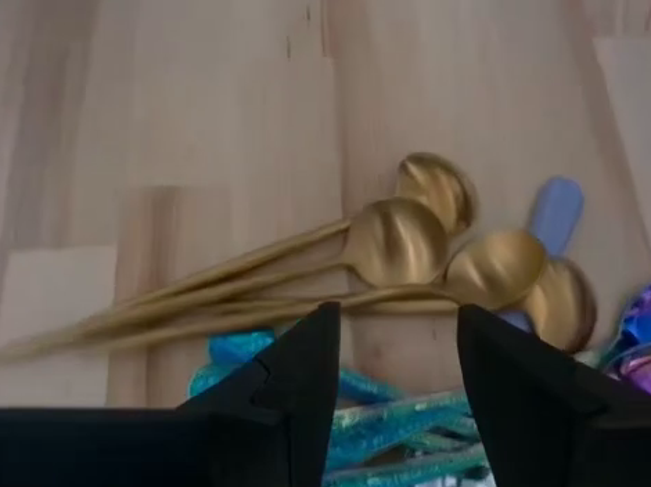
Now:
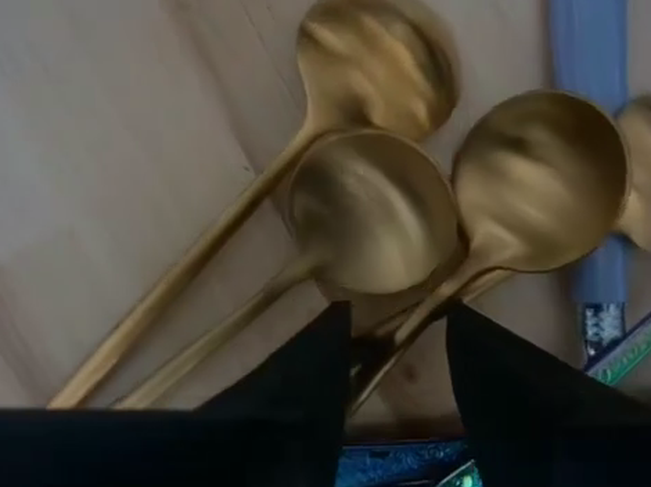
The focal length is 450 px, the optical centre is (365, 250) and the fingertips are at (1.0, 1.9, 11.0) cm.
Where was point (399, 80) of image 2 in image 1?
[443, 201]
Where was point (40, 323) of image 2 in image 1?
[185, 237]
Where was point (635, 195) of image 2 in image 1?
[542, 296]
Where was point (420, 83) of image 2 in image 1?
[453, 206]
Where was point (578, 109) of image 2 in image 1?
[528, 240]
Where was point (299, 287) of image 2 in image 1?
[336, 271]
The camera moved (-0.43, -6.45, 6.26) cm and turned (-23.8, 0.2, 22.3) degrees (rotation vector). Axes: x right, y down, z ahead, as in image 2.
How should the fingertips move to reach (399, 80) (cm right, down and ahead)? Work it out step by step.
In image 1: (443, 201)
Lens distortion: small
Corrected for the turn = (443, 201) rotated by (23.8, -0.2, -22.3) degrees = (385, -37)
Parallax in y = -37 − 80 = -117 px
Pixels from centre = -37 − 250 = -287 px
Depth = (focal length × move down − pixels from centre × move ahead) ÷ parallax = (450 × (-6.45) − (-287) × 6.26) ÷ (-117) = (-2902.5 − (-1796.62)) ÷ (-117) = -1105.88 ÷ (-117) = 9.5 cm
Right of the camera = (x − centre x) × depth ÷ focal length = (399 − 365) × 9.5 ÷ 450 = 0.7 cm
Down from the camera = (y − centre y) × depth ÷ focal length = (80 − 250) × 9.5 ÷ 450 = -3.6 cm
Offset = (right, down, depth) − fingertips = (0.7, -3.6, 9.5) − (1.0, 1.9, 11.0) = (-0.3, -5.5, -1.5) cm
Would closing now pinch that exact spot? no
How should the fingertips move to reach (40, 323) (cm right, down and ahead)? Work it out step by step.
In image 1: (185, 237)
Lens distortion: small
Corrected for the turn = (185, 237) rotated by (23.8, -0.2, -22.3) degrees = (142, 120)
Parallax in y = 120 − 323 = -203 px
Pixels from centre = 120 − 250 = -130 px
Depth = (focal length × move down − pixels from centre × move ahead) ÷ parallax = (450 × (-6.45) − (-130) × 6.26) ÷ (-203) = (-2902.5 − (-813.8)) ÷ (-203) = -2088.7 ÷ (-203) = 10.3 cm
Right of the camera = (x − centre x) × depth ÷ focal length = (40 − 365) × 10.3 ÷ 450 = -7.4 cm
Down from the camera = (y − centre y) × depth ÷ focal length = (323 − 250) × 10.3 ÷ 450 = 1.7 cm
Offset = (right, down, depth) − fingertips = (-7.4, 1.7, 10.3) − (1.0, 1.9, 11.0) = (-8.4, -0.2, -0.7) cm
Would closing now pinch that exact spot? no
